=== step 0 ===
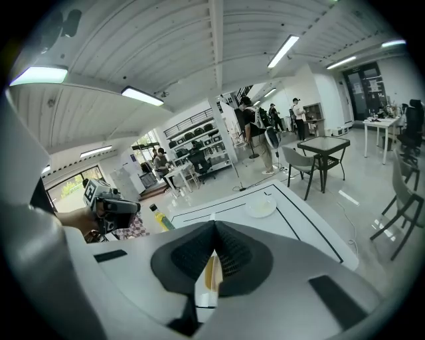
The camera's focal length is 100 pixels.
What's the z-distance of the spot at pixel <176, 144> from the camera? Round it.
3.6 m.

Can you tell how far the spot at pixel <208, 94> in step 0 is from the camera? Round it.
3.3 m.

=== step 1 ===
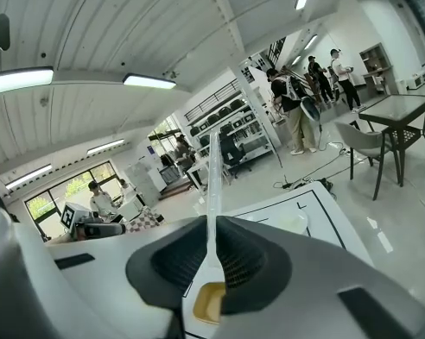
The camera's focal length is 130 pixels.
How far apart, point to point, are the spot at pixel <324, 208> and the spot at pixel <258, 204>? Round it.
0.3 m.

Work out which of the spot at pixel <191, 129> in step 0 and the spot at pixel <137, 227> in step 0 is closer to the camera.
The spot at pixel <137, 227> in step 0.

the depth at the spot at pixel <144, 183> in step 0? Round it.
5.2 m.

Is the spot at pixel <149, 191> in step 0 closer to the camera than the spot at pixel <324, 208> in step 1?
No.

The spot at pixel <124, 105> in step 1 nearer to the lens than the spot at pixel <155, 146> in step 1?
Yes.

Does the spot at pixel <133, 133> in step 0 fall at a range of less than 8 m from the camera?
Yes.

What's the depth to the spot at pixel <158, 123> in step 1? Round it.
4.5 m.

